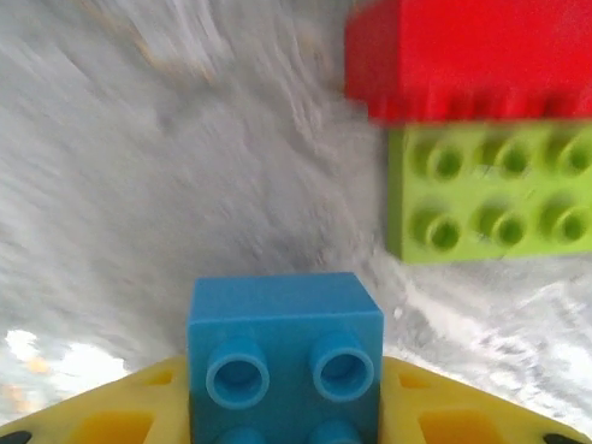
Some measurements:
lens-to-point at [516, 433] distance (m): 0.064
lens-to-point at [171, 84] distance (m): 0.102
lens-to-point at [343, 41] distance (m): 0.108
